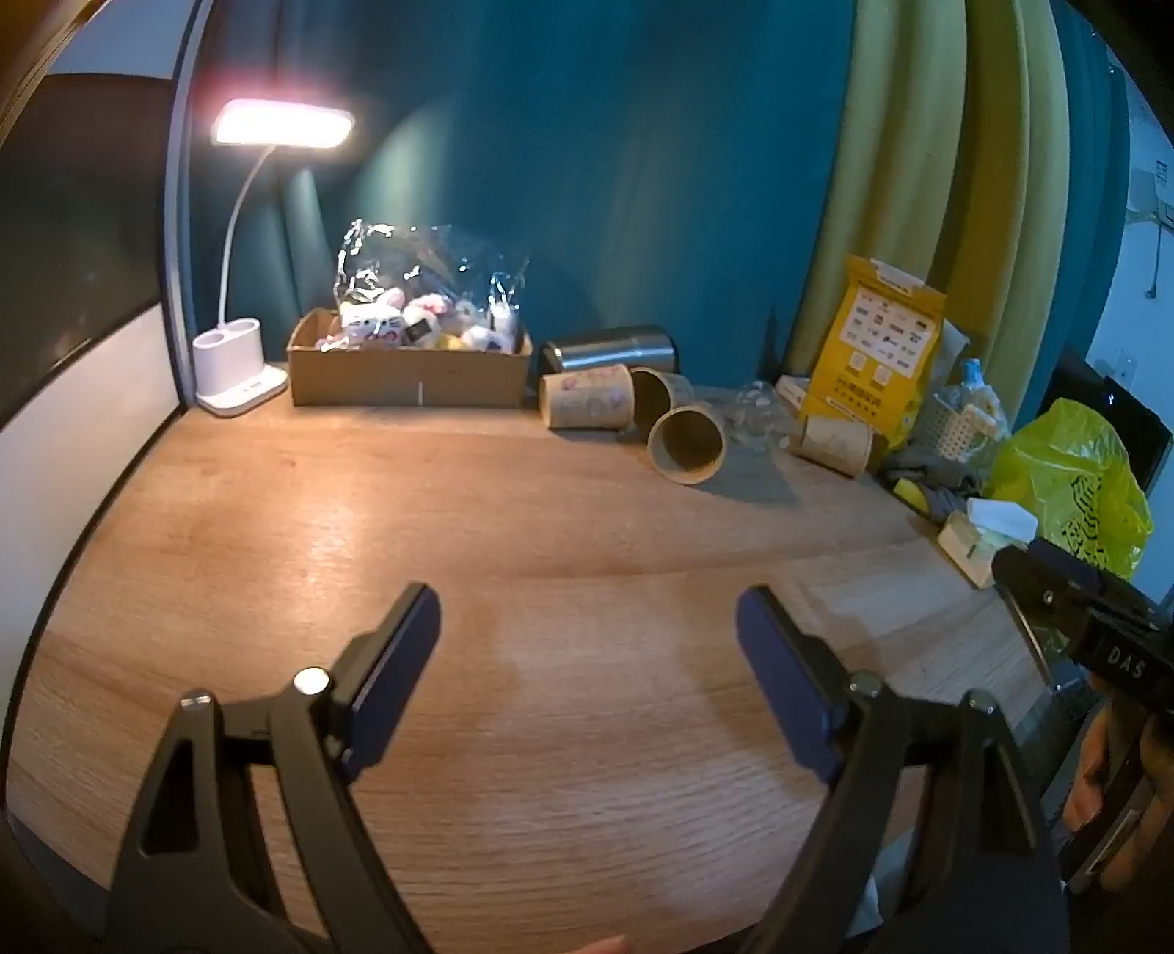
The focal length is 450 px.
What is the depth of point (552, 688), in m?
0.233
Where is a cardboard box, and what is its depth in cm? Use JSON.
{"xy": [397, 376], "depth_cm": 42.6}
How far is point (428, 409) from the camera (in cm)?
45.2
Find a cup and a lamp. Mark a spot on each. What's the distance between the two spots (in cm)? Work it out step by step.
Cup: pixel (687, 442), depth ~ 44.7 cm
Lamp: pixel (234, 379), depth ~ 38.3 cm
Difference across the image ~ 50.4 cm
Depth difference = 44.7 - 38.3 = 6.4 cm
Straight-line distance = sqrt(difference across the image**2 + depth difference**2) = sqrt(50.4**2 + 6.4**2) = 50.8 cm
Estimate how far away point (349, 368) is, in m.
0.402
